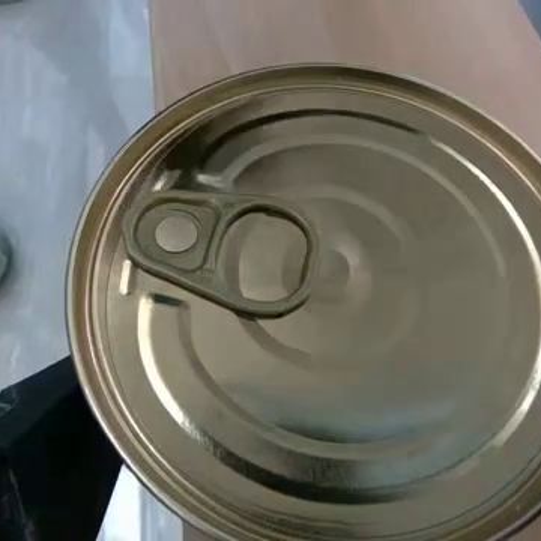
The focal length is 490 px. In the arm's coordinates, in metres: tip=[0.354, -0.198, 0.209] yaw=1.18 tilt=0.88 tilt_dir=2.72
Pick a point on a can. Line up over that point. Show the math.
Can: at (341, 338)
Where the gripper would land: (330, 352)
Offset right in the picture: about -0.002 m
Offset up in the picture: about -0.007 m, after correcting for the viewing angle (in raw pixels, the point is above the landing spot)
Picture right, in the arm's axes = (cos(yaw), sin(yaw)) = (cos(1.18), sin(1.18)) = (0.381, 0.925)
Picture up, in the arm's axes = (-sin(yaw), cos(yaw)) = (-0.925, 0.381)
Move = offset right * picture right + offset up * picture up = -0.002 * (0.381, 0.925) + (-0.007) * (-0.925, 0.381) = (0.006, -0.005) m
Target = tip + move = (0.354, -0.198) + (0.006, -0.005) = (0.360, -0.203) m
Distance to move = sqrt(0.006^2 + (-0.005)^2) = 0.008 m
Lined up already (within 0.02 m)? 0.008 < 0.02, so yes
